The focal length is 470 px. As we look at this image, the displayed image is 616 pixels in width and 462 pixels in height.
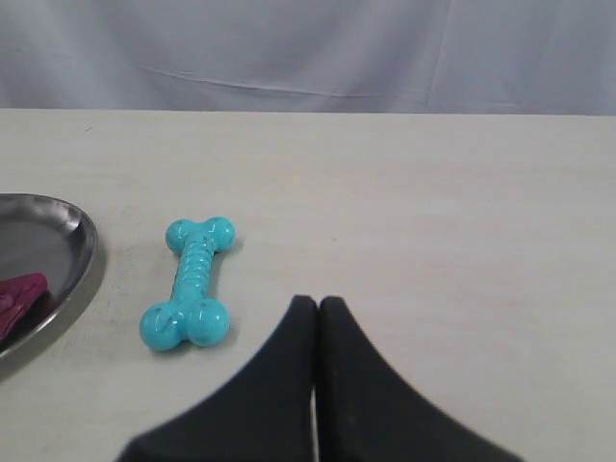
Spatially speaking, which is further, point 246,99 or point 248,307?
point 246,99

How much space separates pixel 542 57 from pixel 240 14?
0.627 metres

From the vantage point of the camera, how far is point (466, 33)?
98.1 cm

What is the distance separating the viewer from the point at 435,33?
3.244ft

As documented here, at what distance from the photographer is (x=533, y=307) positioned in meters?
0.364

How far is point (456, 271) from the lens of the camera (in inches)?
15.68

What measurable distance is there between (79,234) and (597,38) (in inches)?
39.55

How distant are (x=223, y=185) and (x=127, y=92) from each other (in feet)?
2.194

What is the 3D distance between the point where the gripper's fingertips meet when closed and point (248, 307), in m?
0.257

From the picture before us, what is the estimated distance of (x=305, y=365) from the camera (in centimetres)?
8.4

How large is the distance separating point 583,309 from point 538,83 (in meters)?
0.792

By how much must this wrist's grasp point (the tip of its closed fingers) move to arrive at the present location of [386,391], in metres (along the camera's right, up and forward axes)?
(0.011, 0.006, -0.045)

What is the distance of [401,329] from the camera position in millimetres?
348

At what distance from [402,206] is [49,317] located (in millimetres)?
324

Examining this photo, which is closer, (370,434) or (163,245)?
(370,434)

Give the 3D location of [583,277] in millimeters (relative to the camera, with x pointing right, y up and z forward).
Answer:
(225, -53, 390)

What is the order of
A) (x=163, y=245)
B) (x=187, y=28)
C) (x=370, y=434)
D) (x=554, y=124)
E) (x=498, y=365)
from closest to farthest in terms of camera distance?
(x=370, y=434), (x=498, y=365), (x=163, y=245), (x=554, y=124), (x=187, y=28)

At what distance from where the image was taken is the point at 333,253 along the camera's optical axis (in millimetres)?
422

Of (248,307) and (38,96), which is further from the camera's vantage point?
(38,96)

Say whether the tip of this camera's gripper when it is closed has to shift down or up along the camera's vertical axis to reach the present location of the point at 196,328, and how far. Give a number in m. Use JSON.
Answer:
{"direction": "down", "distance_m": 0.046}

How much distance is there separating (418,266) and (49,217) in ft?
1.128

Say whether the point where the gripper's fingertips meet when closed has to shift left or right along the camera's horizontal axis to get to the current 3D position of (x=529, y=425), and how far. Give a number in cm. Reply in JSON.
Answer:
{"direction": "right", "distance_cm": 13.1}

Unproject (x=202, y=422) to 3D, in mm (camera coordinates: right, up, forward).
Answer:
(-14, -27, 62)

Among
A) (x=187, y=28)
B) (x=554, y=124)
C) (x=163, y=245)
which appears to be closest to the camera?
(x=163, y=245)

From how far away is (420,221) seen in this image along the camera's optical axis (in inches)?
18.05

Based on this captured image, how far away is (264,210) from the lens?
0.480m

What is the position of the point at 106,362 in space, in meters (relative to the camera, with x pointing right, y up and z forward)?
(-0.139, -0.104, 0.332)
